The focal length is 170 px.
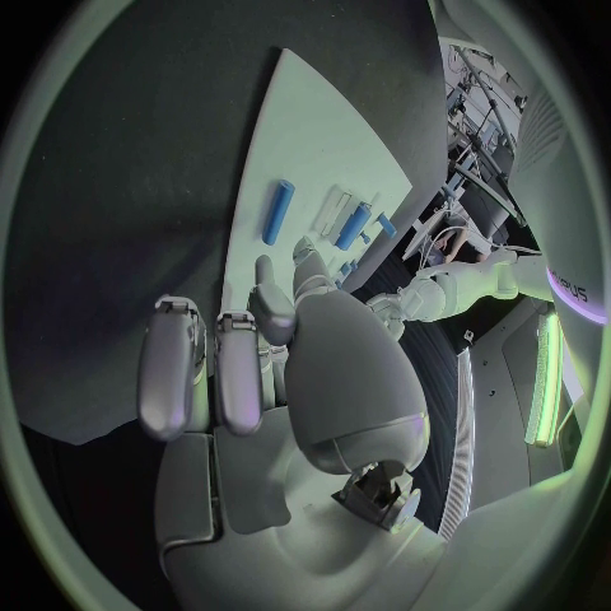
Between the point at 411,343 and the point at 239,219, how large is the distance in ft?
6.37

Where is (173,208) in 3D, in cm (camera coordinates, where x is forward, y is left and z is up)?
(8.8, 8.4, 5.2)

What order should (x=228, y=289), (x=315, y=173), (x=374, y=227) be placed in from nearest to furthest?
(x=315, y=173) → (x=228, y=289) → (x=374, y=227)

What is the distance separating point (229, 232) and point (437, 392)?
7.184 ft

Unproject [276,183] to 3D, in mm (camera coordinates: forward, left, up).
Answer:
(126, 20, 80)

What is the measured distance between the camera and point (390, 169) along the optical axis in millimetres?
208

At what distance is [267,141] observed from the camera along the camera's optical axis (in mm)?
95

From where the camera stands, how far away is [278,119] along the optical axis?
86 mm

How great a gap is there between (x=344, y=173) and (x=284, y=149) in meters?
0.08

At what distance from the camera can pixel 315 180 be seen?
0.15 m

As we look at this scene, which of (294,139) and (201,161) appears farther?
(294,139)

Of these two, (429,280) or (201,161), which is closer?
(201,161)

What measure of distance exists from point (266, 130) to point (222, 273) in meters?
0.12

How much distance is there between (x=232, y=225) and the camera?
0.13m

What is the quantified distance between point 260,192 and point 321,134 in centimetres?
6.4

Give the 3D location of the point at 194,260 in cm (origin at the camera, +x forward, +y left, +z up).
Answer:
(12.9, 9.2, 3.1)

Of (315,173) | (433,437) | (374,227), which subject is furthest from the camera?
(433,437)

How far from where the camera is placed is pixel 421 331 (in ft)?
5.96

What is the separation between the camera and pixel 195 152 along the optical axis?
7.4 centimetres

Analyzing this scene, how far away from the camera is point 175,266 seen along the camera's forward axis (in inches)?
4.68

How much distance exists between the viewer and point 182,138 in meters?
0.06

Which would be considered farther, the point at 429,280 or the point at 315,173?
the point at 429,280

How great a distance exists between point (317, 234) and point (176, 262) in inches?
6.66
